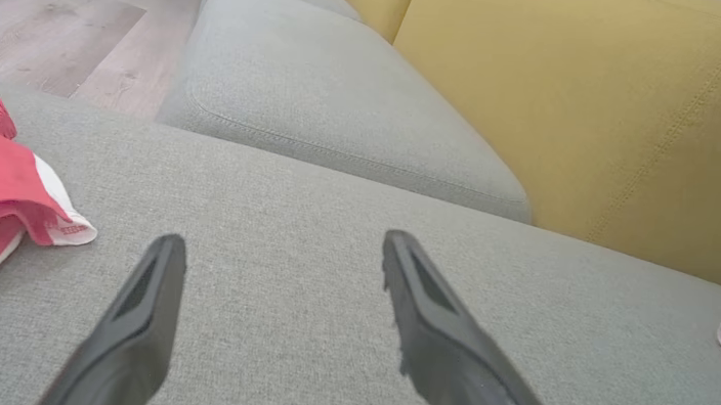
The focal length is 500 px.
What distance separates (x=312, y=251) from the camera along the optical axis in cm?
34.3

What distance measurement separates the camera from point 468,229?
485mm

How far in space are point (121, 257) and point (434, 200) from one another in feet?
1.096

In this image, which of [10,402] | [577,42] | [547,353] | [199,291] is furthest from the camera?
[577,42]

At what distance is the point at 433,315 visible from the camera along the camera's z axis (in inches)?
3.33

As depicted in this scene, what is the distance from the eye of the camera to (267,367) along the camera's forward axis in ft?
0.803

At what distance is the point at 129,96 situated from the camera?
4.348 feet

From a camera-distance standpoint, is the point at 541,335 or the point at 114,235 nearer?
the point at 114,235

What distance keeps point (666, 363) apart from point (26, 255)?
440 mm

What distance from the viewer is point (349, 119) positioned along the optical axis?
71.2cm

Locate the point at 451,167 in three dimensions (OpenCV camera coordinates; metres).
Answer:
(0.126, -0.050, 0.741)

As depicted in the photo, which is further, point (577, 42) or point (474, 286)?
point (577, 42)

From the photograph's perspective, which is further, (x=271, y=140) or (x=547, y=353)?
(x=271, y=140)

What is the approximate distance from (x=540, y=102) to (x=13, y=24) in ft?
5.180

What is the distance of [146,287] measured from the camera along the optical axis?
0.085 meters

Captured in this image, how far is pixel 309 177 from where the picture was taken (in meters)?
0.465

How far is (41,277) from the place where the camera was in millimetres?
231

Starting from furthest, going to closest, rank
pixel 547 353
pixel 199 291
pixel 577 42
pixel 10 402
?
pixel 577 42 → pixel 547 353 → pixel 199 291 → pixel 10 402

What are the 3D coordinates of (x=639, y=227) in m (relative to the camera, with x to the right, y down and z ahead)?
(0.385, 0.035, 0.757)

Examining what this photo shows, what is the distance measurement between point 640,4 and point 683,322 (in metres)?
0.535

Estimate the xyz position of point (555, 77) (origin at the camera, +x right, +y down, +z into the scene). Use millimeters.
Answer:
(326, -213, 905)

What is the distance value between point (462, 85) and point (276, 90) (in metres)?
0.616

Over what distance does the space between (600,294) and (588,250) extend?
129 millimetres
